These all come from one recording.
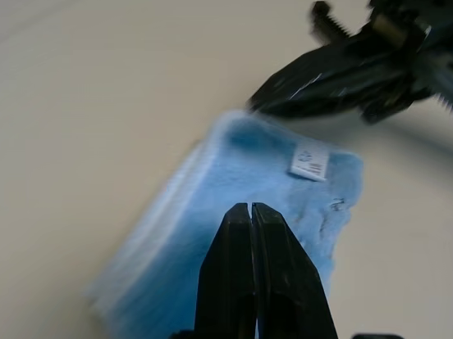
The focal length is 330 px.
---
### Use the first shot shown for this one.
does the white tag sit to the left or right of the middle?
right

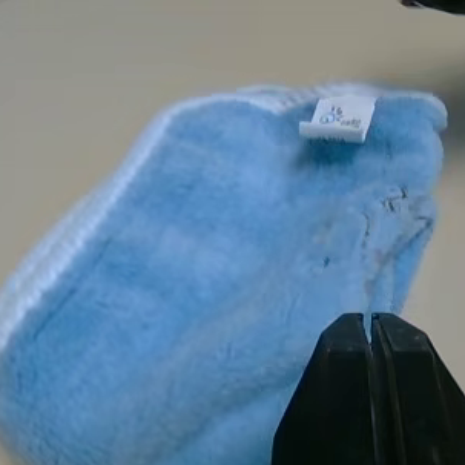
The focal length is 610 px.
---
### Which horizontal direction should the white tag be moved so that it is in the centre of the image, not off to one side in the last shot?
left

